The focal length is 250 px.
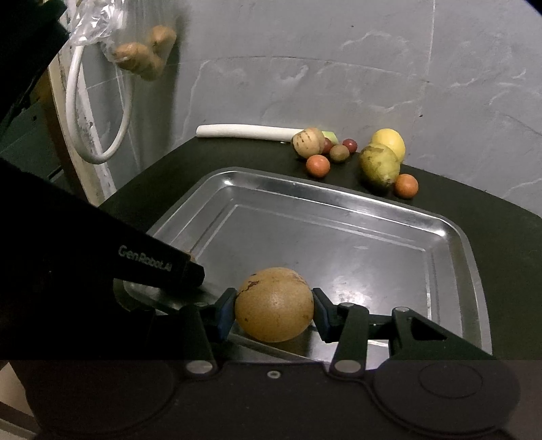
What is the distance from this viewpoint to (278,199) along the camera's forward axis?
273mm

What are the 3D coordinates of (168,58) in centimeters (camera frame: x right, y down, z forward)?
(-20.2, -33.1, 36.1)

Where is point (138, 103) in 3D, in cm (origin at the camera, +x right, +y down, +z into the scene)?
(-30.8, -29.4, 45.1)

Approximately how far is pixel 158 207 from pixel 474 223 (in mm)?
396

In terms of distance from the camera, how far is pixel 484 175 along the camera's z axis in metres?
0.304

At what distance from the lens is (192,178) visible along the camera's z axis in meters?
0.314

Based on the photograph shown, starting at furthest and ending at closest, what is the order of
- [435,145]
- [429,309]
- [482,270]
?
[435,145] → [482,270] → [429,309]

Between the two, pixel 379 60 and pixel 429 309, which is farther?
pixel 379 60

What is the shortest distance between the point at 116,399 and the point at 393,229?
10.15 inches

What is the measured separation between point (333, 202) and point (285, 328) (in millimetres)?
179

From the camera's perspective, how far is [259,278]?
12.6cm

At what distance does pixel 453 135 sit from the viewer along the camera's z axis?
0.294 m

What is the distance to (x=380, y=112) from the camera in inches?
12.78

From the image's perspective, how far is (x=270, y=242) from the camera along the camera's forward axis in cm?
23.0

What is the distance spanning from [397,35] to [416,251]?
11.40 inches

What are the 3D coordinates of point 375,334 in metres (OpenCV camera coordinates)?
(0.039, 0.040, 0.090)

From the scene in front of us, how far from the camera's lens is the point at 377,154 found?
26.4cm

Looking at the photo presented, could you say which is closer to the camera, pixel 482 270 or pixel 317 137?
pixel 482 270

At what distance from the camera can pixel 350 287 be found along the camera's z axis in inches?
7.66

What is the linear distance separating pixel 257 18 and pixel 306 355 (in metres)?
0.428

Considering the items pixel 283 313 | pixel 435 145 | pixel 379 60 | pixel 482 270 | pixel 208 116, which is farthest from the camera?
pixel 208 116

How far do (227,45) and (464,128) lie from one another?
39.6 cm
